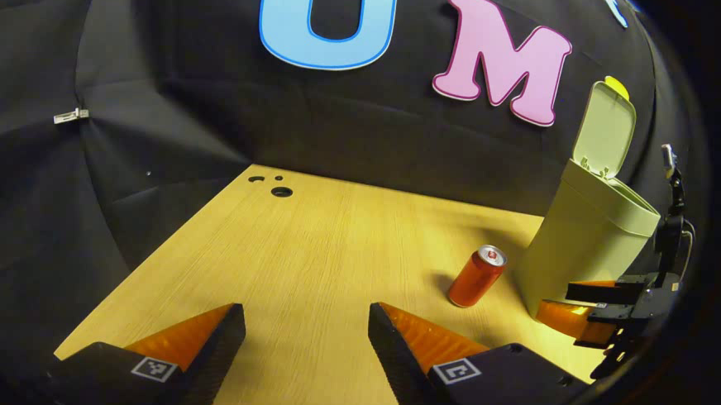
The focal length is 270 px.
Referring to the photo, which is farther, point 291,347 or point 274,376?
point 291,347

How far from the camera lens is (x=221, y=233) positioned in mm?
452

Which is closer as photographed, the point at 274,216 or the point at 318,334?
the point at 318,334

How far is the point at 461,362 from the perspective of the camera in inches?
3.25

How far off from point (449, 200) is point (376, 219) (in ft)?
0.957

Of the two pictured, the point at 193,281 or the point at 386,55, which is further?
the point at 386,55

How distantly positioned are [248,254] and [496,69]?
0.697 metres

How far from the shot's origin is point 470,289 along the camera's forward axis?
15.33 inches

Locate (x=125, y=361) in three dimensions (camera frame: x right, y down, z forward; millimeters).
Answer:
(-83, 74, 52)

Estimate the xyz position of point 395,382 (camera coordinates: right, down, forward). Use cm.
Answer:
(2.3, 9.9, 10.1)

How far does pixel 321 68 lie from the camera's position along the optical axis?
500mm

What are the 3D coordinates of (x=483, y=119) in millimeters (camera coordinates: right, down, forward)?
(311, -220, 572)

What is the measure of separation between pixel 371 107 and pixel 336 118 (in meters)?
0.091

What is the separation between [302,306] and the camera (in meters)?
0.357

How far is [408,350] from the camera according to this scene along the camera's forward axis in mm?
105

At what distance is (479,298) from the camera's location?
40.0 centimetres

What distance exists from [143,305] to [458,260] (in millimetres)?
588

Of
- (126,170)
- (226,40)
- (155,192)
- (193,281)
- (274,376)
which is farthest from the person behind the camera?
(155,192)

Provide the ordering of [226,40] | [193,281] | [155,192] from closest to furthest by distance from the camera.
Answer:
[193,281] → [226,40] → [155,192]

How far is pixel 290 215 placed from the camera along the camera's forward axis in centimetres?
56.5

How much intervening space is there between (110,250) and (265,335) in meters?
0.601

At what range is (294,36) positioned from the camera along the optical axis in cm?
45.2

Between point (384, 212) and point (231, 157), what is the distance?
45.3 centimetres
